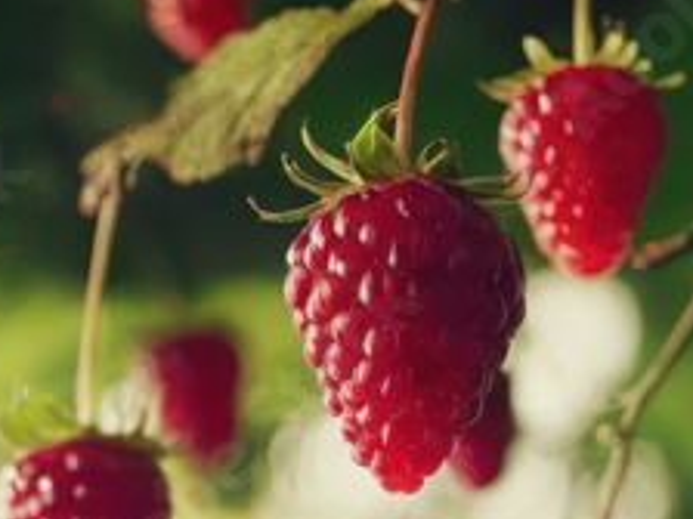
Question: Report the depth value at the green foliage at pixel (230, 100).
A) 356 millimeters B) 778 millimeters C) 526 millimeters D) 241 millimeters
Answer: D) 241 millimeters

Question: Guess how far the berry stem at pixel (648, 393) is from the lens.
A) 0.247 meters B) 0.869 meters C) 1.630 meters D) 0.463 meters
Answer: A) 0.247 meters

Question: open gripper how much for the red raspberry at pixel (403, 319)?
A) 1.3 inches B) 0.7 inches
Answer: B) 0.7 inches

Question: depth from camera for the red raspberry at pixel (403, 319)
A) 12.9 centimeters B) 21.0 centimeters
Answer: B) 21.0 centimeters

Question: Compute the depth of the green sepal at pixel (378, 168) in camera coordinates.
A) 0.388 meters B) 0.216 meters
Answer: B) 0.216 meters

